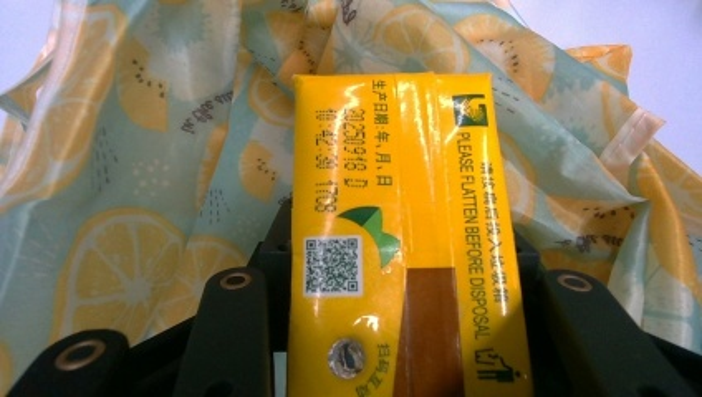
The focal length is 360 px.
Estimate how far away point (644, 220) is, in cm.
10.0
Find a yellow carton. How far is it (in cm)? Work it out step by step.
Pixel: (408, 318)
Opposite edges: (293, 234), (510, 234)
Span in pixels = 510 - 293 = 217 px
Real span ≈ 4.2 cm
Depth = focal length × real span / span in pixels = 360 × 4.2 / 217 = 7.0 cm
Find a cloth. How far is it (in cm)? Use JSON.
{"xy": [148, 134], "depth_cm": 10.7}
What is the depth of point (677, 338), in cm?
8.8
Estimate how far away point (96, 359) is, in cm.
5.4
